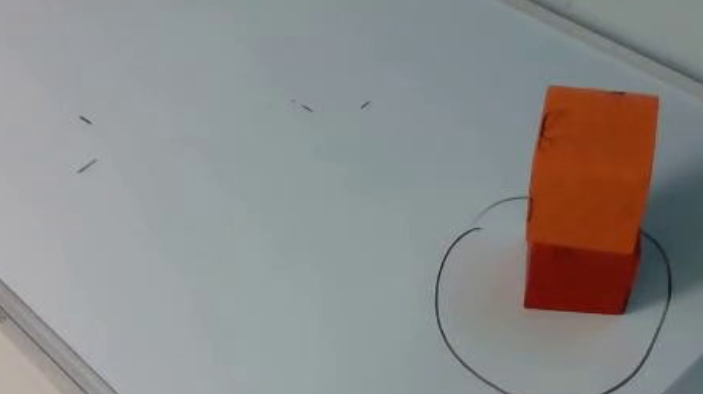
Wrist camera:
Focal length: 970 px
<question>Were the photo reflected across its vertical midline, where would the hand-drawn black circle at (619, 385) end up, right or left?</question>
<answer>left</answer>
<question>Does the drawn circle at (553, 361) lie within pixel columns width / 2 to width?</question>
<answer>yes</answer>
<question>Suppose a half-photo thumbnail must include the drawn circle at (553, 361). Which half, left or right, should it show?</question>
<answer>right</answer>
<question>Measuring in pixels up from the bottom edge of the photo, is the drawn circle at (553, 361) at a greater height than the orange foam cube at (592, 171)?</question>
<answer>no</answer>
